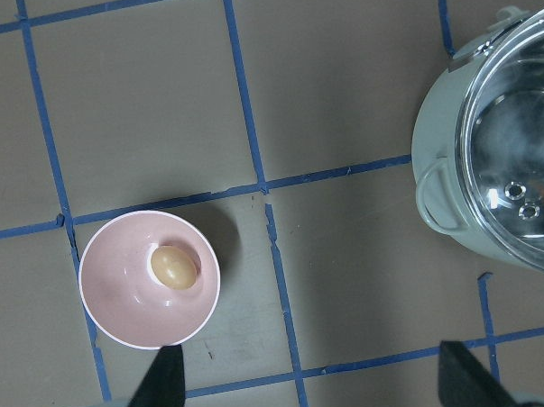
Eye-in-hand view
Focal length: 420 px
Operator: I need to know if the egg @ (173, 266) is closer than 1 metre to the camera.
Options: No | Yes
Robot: Yes
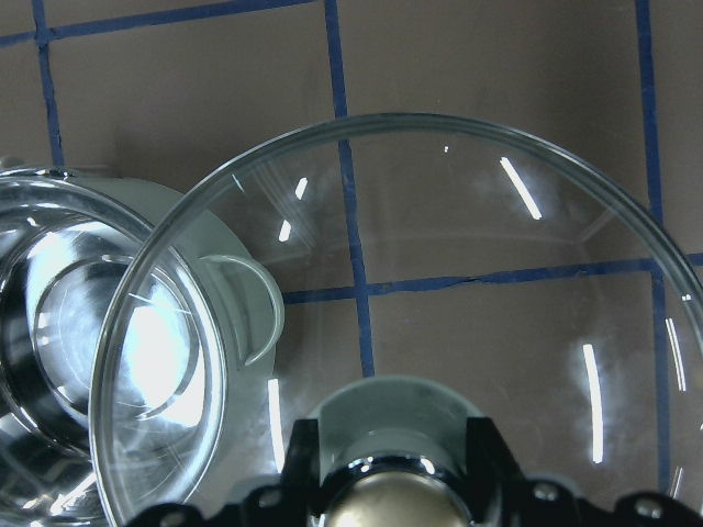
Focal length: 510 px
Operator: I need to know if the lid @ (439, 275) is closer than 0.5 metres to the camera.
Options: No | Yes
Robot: Yes
